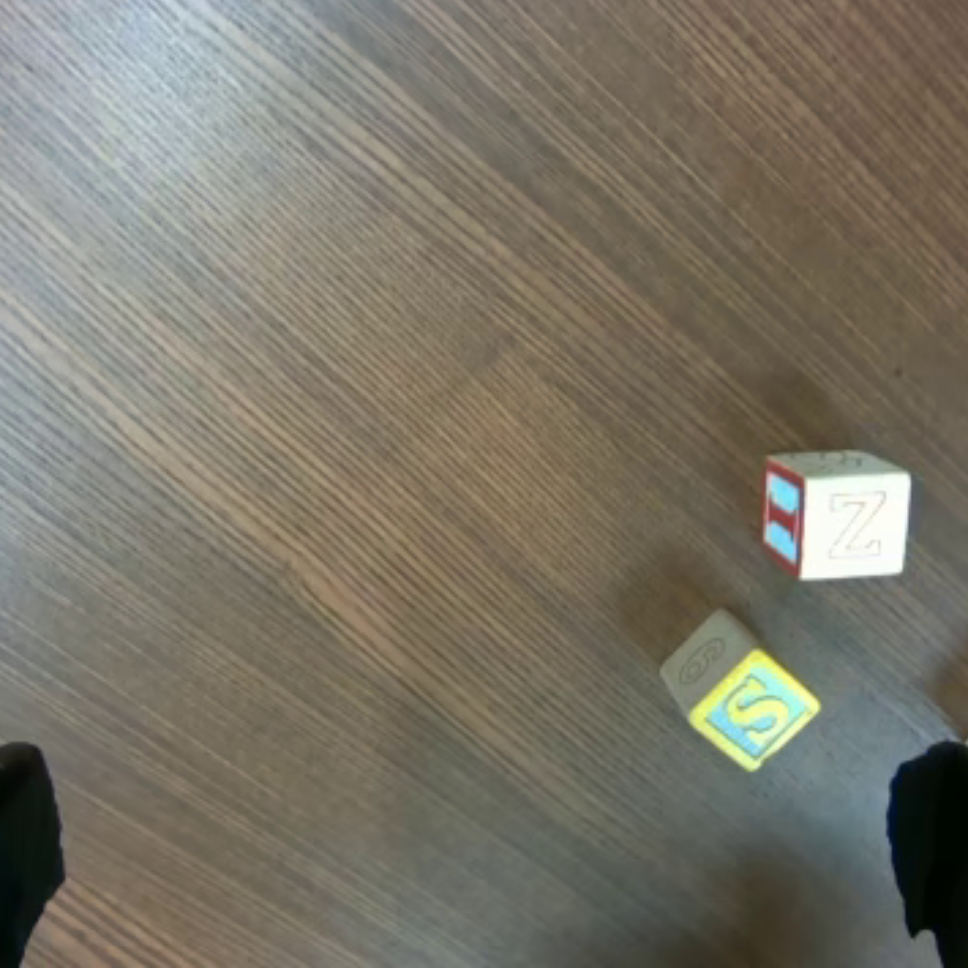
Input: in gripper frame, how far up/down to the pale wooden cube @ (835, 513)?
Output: 4.3 cm down
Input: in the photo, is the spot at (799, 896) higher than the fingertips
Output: no
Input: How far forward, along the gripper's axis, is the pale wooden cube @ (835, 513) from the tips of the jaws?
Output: 14.3 cm
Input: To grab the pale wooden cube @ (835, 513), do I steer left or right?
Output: right
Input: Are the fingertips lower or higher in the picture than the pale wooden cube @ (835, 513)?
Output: lower
